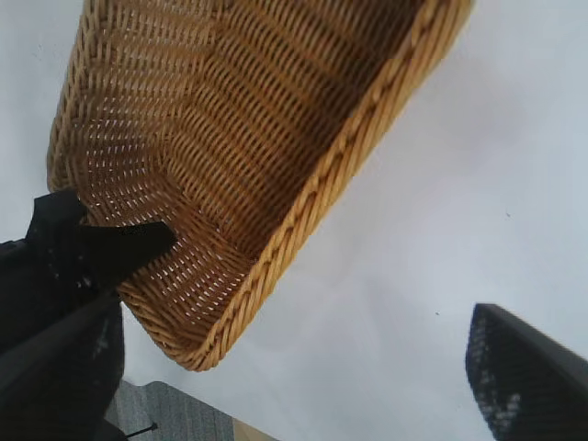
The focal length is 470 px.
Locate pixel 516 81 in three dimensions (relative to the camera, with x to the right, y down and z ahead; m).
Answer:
(0.106, -0.062, 0.230)

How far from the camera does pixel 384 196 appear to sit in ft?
0.92

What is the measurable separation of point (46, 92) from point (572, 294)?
0.47 meters

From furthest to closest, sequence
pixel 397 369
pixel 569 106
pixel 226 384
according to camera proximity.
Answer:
pixel 226 384 > pixel 397 369 > pixel 569 106

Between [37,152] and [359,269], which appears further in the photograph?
[37,152]

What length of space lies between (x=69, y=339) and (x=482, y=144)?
21.4cm

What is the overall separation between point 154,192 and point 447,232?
0.21 metres

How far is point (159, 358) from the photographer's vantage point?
44.1cm

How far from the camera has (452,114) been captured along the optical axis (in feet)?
0.82

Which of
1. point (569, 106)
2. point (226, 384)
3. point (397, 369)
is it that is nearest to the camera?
point (569, 106)

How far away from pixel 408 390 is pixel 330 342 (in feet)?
0.19

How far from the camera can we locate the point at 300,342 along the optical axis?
33.7cm

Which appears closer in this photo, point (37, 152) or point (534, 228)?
point (534, 228)

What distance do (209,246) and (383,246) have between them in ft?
0.42

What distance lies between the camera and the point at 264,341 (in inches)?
14.09

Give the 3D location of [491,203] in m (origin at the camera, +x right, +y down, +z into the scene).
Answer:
(0.101, -0.004, 0.247)

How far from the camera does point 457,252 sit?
261mm

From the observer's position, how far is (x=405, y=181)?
0.888 feet

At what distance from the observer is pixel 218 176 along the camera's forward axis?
0.35 m

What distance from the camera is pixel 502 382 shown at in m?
0.10

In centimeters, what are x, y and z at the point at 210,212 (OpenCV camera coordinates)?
(-6.6, 0.2, 35.8)

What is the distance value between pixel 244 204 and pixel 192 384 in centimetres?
18.9
